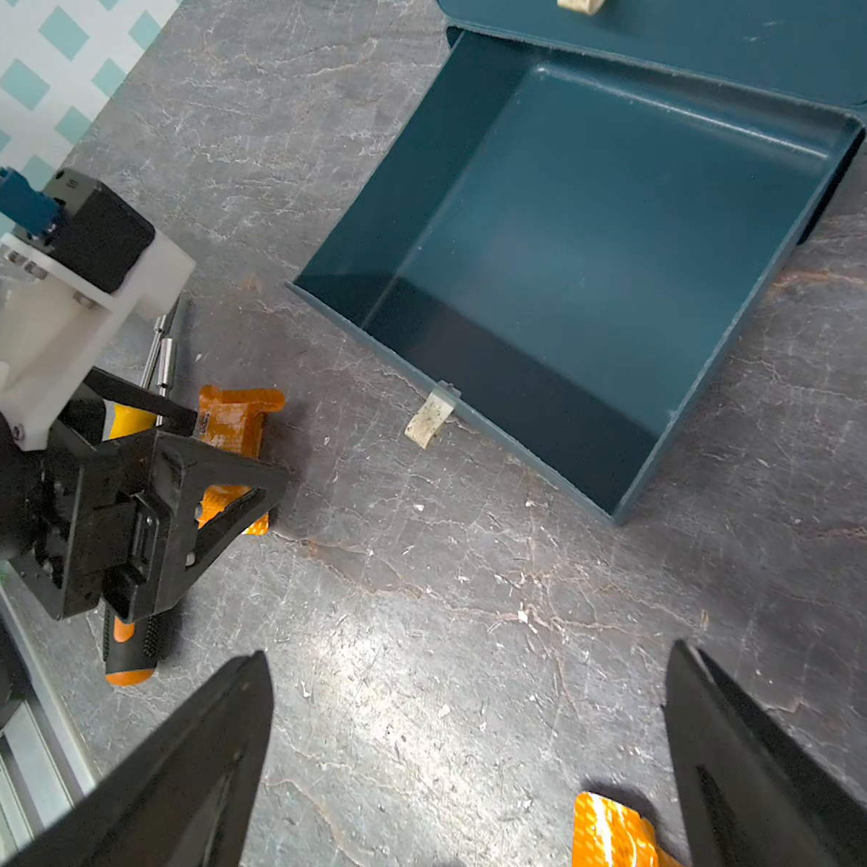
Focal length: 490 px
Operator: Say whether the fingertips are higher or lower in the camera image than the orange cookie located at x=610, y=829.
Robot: higher
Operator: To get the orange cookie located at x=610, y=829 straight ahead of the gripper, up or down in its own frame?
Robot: down
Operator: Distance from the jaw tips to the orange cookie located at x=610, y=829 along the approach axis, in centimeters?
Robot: 3.8cm
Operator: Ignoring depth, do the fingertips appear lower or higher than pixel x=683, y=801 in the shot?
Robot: higher
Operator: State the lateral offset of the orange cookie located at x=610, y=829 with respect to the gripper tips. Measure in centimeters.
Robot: 5.7cm right
